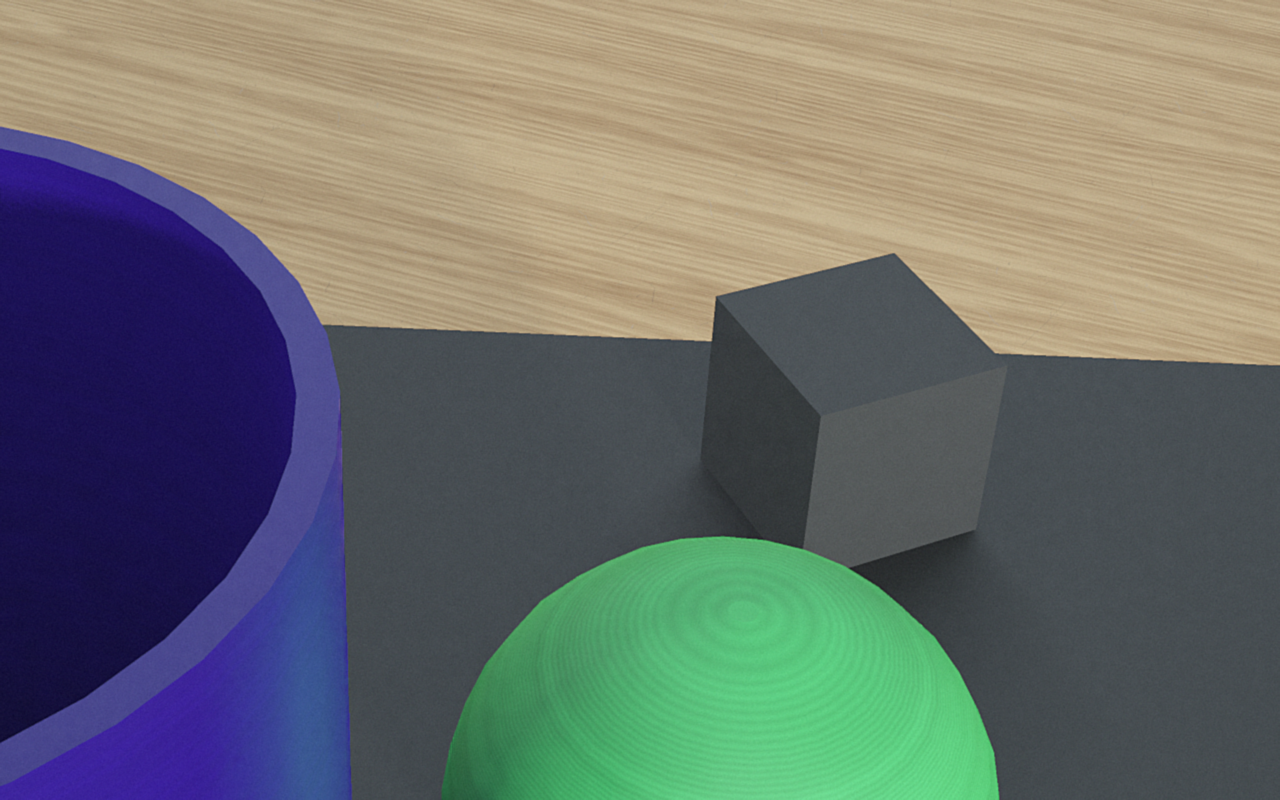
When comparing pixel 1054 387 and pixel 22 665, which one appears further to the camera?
pixel 1054 387

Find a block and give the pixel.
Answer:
(850, 411)

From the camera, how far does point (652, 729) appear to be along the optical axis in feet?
0.682

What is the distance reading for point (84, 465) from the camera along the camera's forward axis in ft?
0.655

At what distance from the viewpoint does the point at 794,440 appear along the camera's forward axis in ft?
0.968

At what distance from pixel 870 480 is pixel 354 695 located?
0.072 m

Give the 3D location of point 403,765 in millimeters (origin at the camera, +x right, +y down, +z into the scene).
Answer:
(-28, 44, 274)

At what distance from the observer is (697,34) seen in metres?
1.145

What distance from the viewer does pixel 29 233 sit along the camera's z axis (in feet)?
0.610

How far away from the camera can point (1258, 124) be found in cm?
110.6

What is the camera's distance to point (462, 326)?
936mm

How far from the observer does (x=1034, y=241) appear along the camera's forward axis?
1.012 meters

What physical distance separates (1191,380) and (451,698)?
0.130 m

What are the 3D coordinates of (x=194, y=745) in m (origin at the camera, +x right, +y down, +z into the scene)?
(-0.027, 0.021, 0.140)

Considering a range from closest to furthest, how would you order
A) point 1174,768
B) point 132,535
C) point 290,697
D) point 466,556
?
point 290,697 < point 132,535 < point 1174,768 < point 466,556

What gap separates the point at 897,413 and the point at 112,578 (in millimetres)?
119

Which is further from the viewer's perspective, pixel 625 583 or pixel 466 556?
pixel 466 556

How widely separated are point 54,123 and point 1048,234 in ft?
1.490
